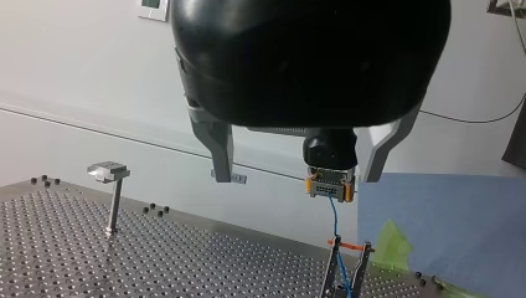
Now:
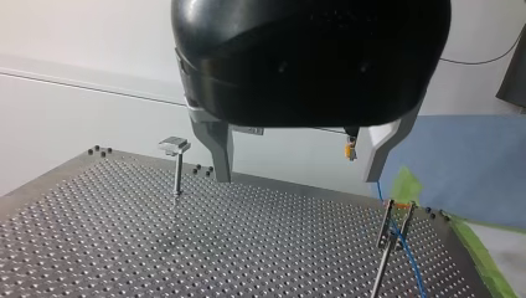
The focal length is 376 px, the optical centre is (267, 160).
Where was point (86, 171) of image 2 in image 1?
[15, 199]
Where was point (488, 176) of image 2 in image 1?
[493, 243]
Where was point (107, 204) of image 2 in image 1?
[17, 234]
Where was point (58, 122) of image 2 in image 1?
[33, 157]
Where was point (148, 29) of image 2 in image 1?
[141, 72]
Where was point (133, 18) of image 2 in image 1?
[127, 60]
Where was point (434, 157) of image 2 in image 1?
[432, 217]
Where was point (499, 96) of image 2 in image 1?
[505, 158]
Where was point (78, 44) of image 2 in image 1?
[70, 83]
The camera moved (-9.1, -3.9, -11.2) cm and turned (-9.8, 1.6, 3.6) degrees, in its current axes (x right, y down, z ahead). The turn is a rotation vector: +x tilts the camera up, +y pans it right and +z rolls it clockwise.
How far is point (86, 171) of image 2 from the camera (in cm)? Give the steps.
In image 1: (15, 199)
Lens distortion: small
Without the rotation = (15, 199) rotated by (9.8, -1.6, -3.6) degrees = (2, 151)
Parallax in x = 2 - 86 = -84 px
Pixels from centre = 2 - 267 = -265 px
Depth = (focal length * move right - pixels from centre * move ahead) / parallax = (376 * (-9.1) - (-265) * (-11.2)) / (-84) = (-3421.6 - 2968) / (-84) = -6389.6 / (-84) = 76.1 cm
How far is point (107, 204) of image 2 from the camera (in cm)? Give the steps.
In image 1: (17, 234)
Lens distortion: small
Without the rotation = (17, 234) rotated by (9.8, -1.6, -3.6) degrees = (11, 185)
Parallax in x = 11 - 107 = -96 px
Pixels from centre = 11 - 267 = -256 px
Depth = (focal length * move right - pixels from centre * move ahead) / parallax = (376 * (-9.1) - (-256) * (-11.2)) / (-96) = (-3421.6 - 2867.2) / (-96) = -6288.8 / (-96) = 65.5 cm
